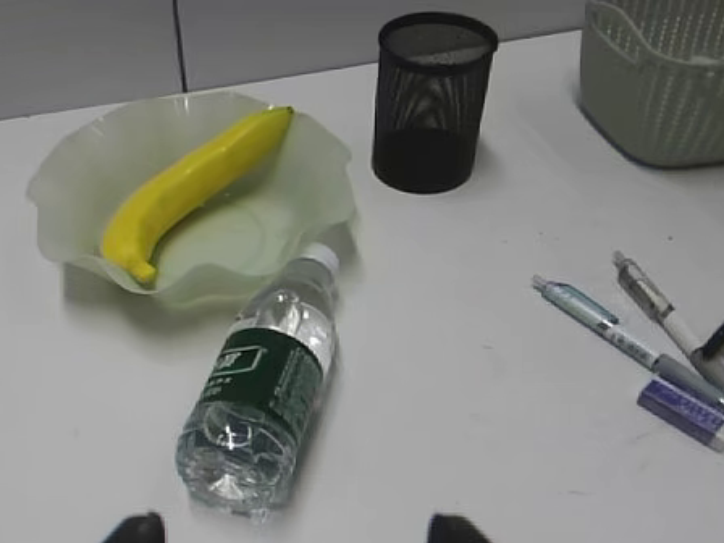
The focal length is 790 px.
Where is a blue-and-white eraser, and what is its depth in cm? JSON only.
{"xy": [707, 424], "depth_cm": 42.7}
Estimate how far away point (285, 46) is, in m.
0.704
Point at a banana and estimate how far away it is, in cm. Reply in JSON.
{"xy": [227, 157], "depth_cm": 55.9}
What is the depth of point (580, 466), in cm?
42.5
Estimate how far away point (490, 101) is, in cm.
67.9
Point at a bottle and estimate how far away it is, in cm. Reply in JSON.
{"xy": [248, 424], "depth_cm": 38.3}
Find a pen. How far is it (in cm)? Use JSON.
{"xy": [647, 294], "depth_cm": 49.9}
